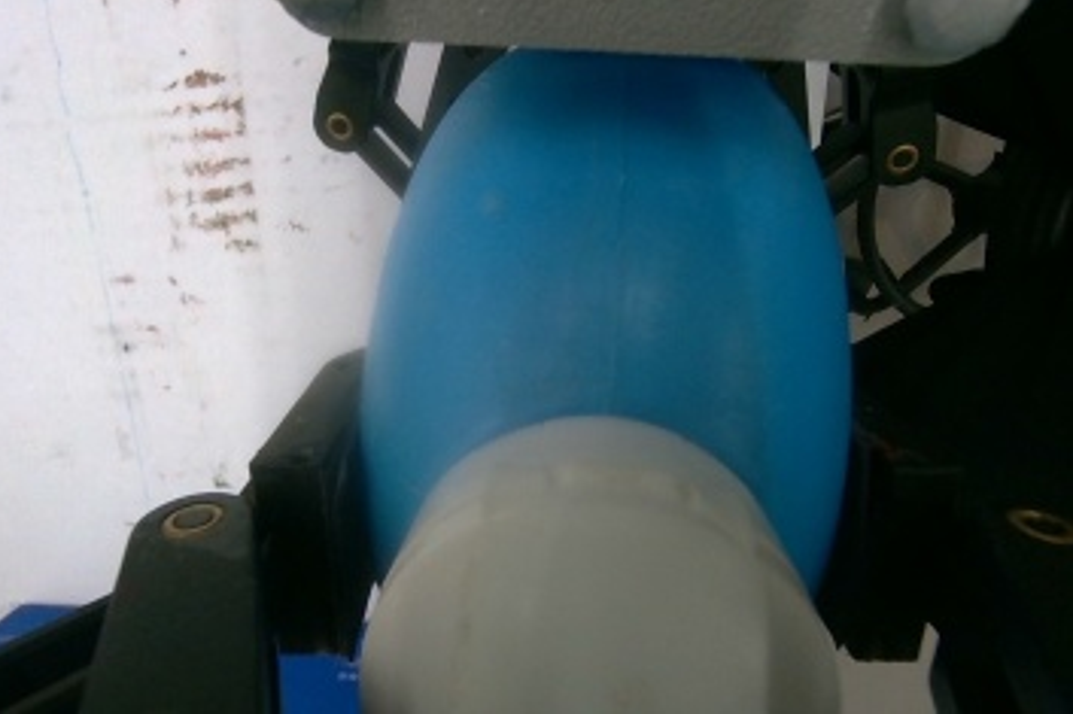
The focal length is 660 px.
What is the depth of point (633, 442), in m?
0.06
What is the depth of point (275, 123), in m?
0.28
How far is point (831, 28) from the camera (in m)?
0.07
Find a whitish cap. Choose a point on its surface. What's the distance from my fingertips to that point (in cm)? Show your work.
Where the fingertips would meet: pixel (564, 394), depth ≈ 11.4 cm
Whitish cap: pixel (594, 590), depth ≈ 5.3 cm
Forward = object depth − fingertip depth = 5.3 − 11.4 = -6.1 cm
Right of the fingertips ≈ -0.3 cm
Down from the fingertips ≈ 1.2 cm
Straight-line distance = √(forward² + right² + down²) = √((-6.1)² + (-0.3)² + 1.2²) = 6.2 cm
